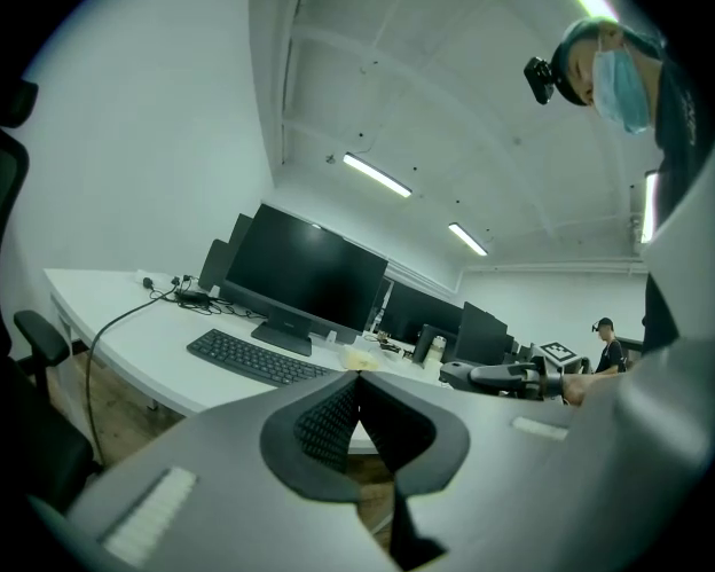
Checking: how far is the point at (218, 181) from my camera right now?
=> About 4.5 ft.
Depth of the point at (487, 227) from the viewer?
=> About 10.4 ft.
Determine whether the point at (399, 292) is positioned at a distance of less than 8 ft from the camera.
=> Yep.
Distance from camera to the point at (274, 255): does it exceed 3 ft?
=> Nope.
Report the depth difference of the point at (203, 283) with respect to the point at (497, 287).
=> About -9.6 ft.
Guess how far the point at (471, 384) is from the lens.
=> About 0.7 ft.
